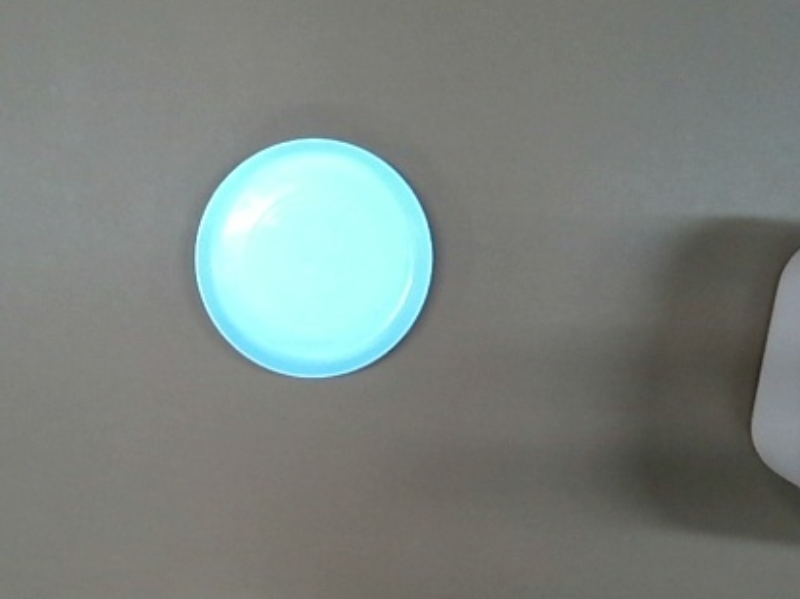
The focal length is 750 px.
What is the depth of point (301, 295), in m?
0.599
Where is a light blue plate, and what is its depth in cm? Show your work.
Position in the image: (315, 247)
Edges: (313, 139), (313, 376)
Span in pixels = 376 - 139 = 237 px
True span: about 18.5 cm
Distance = focal length * true span / span in pixels = 750 * 18.5 / 237 = 58.5 cm
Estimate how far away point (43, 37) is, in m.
0.589
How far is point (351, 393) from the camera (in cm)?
61.5
